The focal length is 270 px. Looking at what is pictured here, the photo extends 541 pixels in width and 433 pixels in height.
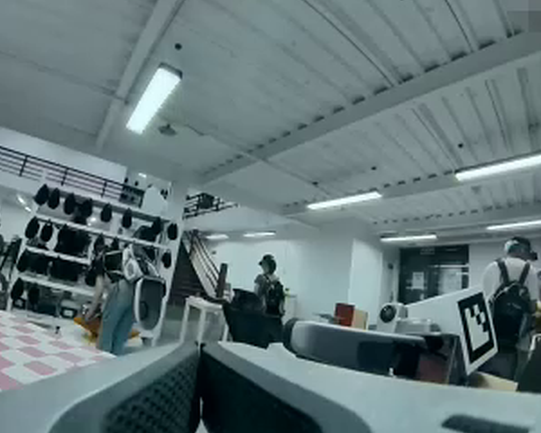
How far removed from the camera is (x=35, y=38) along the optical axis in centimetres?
156.3

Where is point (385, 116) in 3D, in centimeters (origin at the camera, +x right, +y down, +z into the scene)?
(107.1, -89.1, 243.8)

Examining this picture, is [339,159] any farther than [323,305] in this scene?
No

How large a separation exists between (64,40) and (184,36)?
1129 mm

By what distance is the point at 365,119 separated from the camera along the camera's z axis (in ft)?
8.244

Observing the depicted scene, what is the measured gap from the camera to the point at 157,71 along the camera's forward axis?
1.722m

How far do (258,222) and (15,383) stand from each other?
18.708 feet

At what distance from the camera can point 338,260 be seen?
5.748 meters

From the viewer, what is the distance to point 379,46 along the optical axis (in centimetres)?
184.5

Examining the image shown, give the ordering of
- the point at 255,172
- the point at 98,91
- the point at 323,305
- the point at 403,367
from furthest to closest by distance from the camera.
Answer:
1. the point at 323,305
2. the point at 255,172
3. the point at 98,91
4. the point at 403,367

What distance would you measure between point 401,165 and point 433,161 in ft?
1.369

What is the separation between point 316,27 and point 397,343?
6.933ft

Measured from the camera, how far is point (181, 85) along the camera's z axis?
2.381 m

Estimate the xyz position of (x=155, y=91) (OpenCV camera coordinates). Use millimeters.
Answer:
(-882, -1031, 1937)

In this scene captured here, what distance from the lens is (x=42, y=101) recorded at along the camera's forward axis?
247.9 cm

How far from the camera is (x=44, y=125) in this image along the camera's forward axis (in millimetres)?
2903

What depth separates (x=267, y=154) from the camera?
344.6 centimetres

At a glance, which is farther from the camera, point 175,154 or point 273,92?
point 175,154

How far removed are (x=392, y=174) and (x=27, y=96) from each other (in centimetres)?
504.2

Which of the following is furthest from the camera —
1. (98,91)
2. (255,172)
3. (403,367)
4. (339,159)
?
(255,172)

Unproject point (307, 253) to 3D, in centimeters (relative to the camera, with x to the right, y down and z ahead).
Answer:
(81.1, 79.7, 602.7)

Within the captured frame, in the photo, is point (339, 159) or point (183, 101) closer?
point (183, 101)

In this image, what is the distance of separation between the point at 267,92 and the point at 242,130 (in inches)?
30.22
